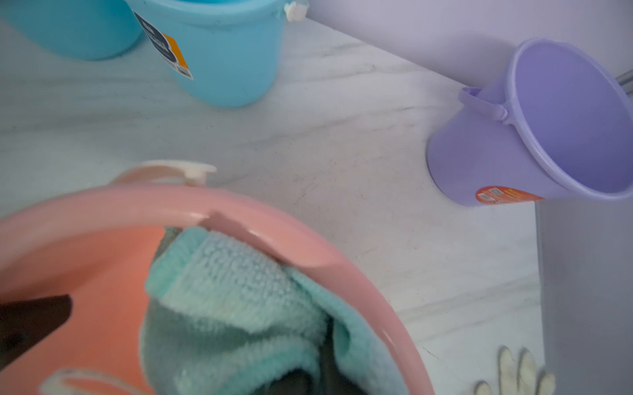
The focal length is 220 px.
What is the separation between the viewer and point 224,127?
36.3 cm

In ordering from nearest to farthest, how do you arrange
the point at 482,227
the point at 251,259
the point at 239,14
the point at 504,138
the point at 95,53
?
1. the point at 251,259
2. the point at 239,14
3. the point at 504,138
4. the point at 95,53
5. the point at 482,227

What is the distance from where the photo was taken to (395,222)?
38.4 centimetres

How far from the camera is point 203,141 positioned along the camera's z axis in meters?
0.35

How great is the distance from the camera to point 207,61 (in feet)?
0.90

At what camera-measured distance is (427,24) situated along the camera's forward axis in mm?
428

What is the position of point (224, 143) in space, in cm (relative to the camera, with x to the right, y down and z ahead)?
(-14.1, -7.6, 35.7)

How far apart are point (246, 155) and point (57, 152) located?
252 millimetres

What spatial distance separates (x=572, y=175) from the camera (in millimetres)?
318

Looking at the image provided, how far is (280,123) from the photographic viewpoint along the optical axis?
1.263ft

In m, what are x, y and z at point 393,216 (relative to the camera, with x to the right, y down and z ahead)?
(0.142, 0.037, 0.387)

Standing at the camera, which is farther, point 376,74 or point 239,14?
point 376,74

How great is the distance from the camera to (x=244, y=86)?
33.5 cm

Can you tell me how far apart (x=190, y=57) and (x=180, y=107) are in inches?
4.38

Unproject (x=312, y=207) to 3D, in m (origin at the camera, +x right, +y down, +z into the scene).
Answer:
(0.000, 0.021, 0.360)

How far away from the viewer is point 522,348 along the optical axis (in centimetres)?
37.5

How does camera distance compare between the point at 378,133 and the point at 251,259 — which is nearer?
the point at 251,259

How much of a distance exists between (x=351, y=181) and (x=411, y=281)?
183 mm

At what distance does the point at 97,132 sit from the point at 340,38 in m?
0.45

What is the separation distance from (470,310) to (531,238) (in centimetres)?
20.4

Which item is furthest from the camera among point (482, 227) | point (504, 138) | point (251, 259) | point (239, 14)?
point (482, 227)

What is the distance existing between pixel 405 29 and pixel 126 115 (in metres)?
0.52

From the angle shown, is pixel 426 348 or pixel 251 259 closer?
pixel 251 259
